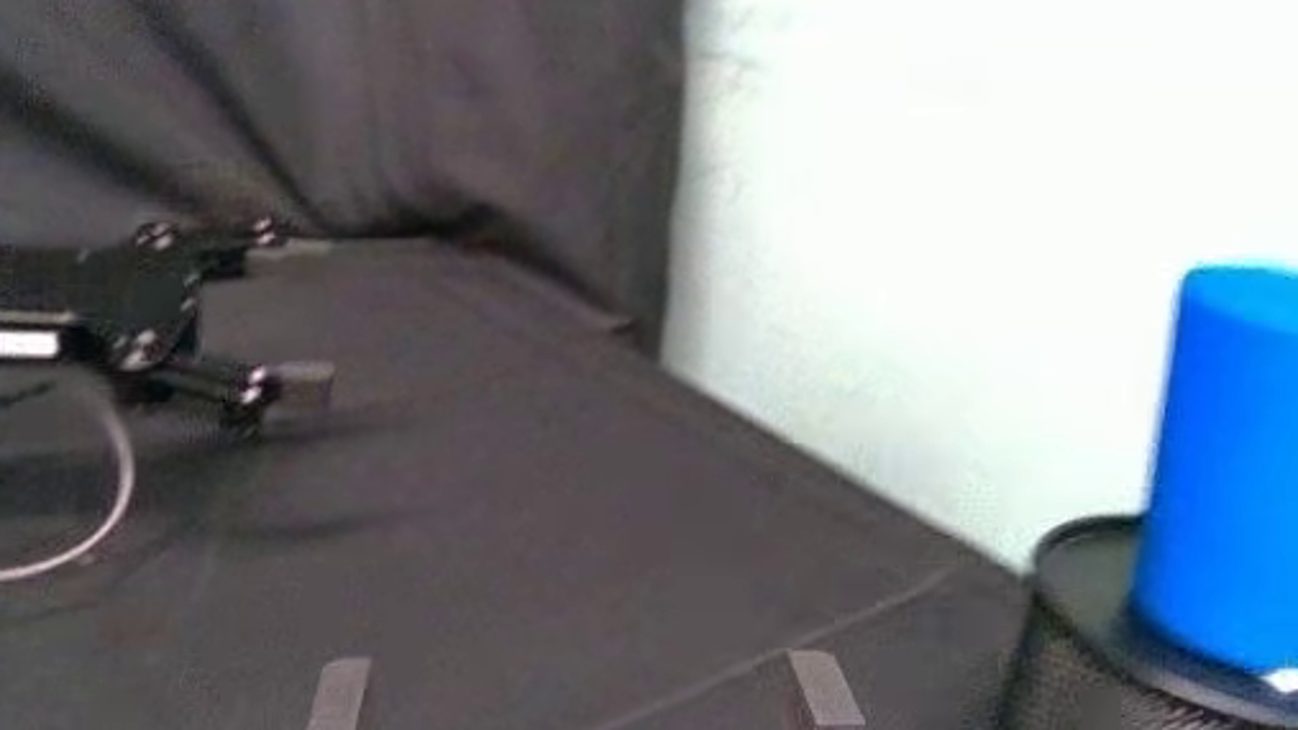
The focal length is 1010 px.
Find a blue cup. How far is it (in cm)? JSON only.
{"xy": [1232, 564], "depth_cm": 22.3}
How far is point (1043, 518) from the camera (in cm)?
72.7
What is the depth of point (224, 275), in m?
0.432
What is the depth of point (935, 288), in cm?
78.1
